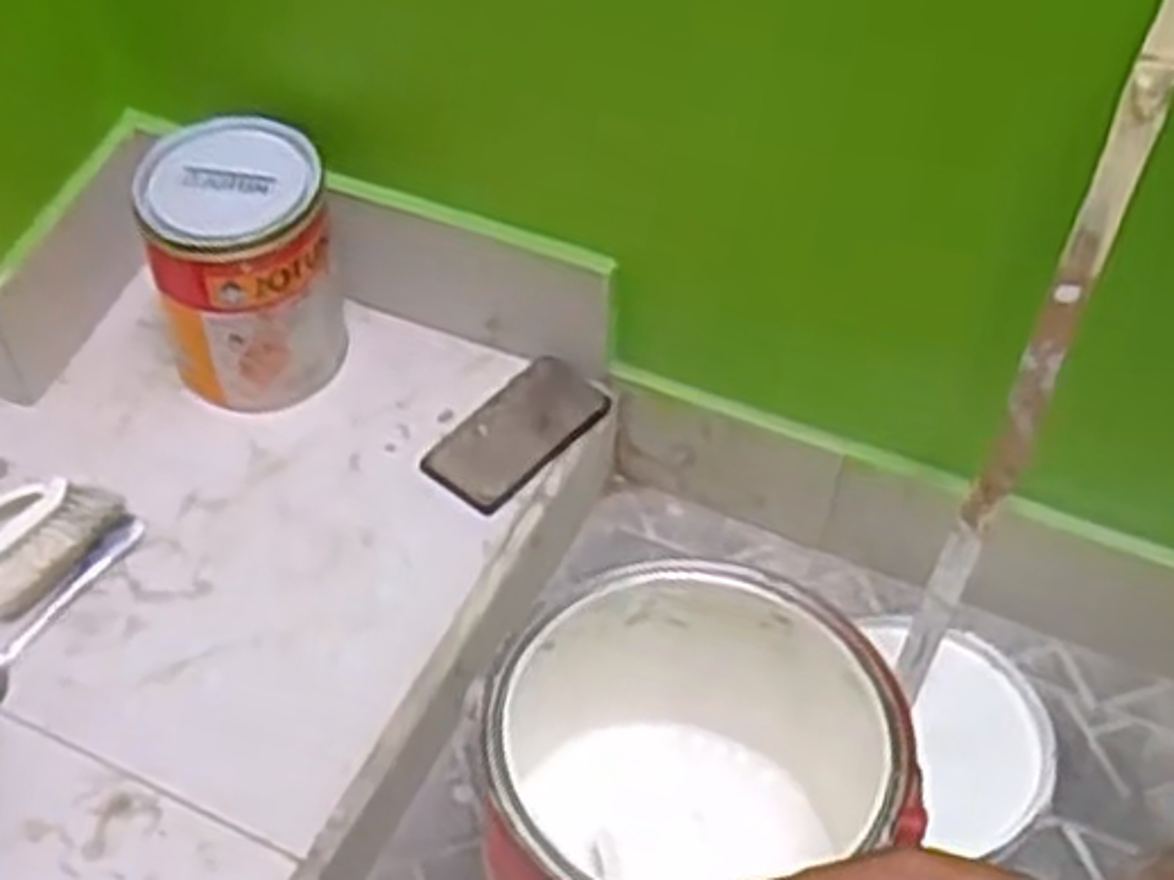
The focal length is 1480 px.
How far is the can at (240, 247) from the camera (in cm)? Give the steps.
Edge pixels: (217, 117), (261, 413)
Real span: about 17.8 cm
Span in pixels = sqrt((261 - 217)^2 + (413 - 117)^2) = 299 px
Distance = focal length * real span / span in pixels = 1480 * 17.8 / 299 = 88.1 cm
